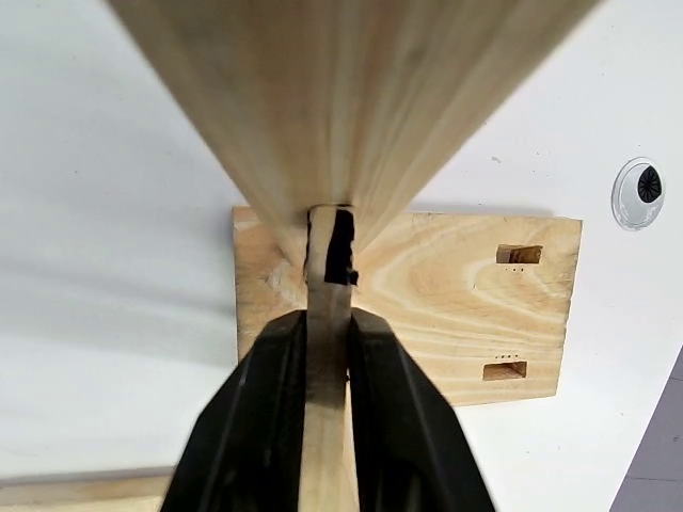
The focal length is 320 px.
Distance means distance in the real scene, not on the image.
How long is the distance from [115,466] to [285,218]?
205mm

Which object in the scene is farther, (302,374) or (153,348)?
(153,348)

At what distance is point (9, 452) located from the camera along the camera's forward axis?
18.5 cm

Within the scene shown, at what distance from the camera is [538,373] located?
0.196 metres

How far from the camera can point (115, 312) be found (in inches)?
7.16

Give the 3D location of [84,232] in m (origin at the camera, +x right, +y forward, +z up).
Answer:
(-0.135, 0.174, 0.027)

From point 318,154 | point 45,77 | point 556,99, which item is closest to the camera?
point 318,154

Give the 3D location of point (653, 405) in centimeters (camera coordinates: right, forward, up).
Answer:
(28.0, 28.1, -10.9)

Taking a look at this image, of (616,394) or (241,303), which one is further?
(616,394)

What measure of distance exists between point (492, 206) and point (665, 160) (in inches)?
5.89

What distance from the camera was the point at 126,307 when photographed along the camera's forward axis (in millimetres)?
183

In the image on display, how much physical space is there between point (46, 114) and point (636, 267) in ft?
1.312

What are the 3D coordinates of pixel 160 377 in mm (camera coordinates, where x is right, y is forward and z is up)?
(-104, 192, -56)

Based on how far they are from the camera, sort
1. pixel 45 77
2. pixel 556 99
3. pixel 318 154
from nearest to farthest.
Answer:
pixel 318 154
pixel 45 77
pixel 556 99

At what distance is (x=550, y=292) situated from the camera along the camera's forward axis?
189mm

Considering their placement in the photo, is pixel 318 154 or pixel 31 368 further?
pixel 31 368

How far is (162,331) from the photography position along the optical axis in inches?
7.49

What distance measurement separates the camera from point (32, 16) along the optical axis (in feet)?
0.504

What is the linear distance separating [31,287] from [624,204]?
390 mm

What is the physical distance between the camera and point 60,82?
160 mm

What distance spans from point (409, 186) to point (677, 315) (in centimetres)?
32.7

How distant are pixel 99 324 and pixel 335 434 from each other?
0.160m

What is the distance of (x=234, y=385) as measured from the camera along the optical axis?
0.066 m
